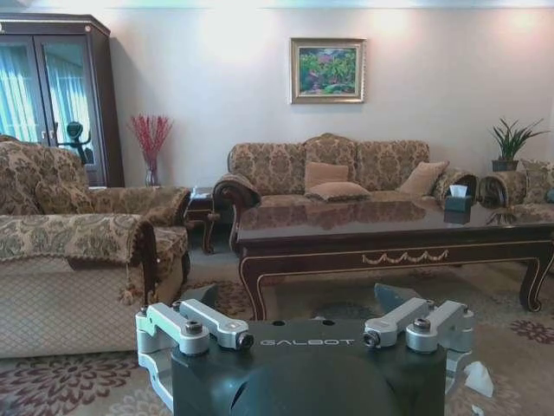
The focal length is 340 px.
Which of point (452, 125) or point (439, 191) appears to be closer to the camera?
point (439, 191)

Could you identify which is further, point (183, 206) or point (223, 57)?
point (223, 57)

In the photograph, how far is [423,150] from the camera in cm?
354.2

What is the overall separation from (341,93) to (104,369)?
10.739 ft

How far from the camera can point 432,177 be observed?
123.09 inches

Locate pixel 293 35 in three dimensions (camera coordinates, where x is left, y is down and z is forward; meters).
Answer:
(-0.159, -1.832, 3.524)

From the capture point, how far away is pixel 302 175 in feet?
11.33

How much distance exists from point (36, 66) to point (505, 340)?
398.7 centimetres

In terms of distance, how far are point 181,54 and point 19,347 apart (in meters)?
2.98

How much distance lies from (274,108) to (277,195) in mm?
964

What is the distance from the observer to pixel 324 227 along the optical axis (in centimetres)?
181.0

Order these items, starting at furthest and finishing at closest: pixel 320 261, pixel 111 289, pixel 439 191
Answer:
pixel 439 191 → pixel 320 261 → pixel 111 289

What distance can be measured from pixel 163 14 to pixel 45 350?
321.3cm

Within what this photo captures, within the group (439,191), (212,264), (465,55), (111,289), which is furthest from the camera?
(465,55)

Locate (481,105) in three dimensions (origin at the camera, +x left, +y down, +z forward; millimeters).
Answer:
(-2287, -1208, 3812)

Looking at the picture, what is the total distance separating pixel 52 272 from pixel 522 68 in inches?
186.60

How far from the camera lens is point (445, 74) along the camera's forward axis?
3.71 m

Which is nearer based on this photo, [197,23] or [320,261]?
[320,261]

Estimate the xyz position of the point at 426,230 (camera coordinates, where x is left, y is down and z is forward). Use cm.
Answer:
(-73.9, 8.7, 170.2)

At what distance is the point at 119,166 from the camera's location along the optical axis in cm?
353.6

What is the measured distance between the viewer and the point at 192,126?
3.62m

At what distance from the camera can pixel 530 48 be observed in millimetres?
3750

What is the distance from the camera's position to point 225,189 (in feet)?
9.29
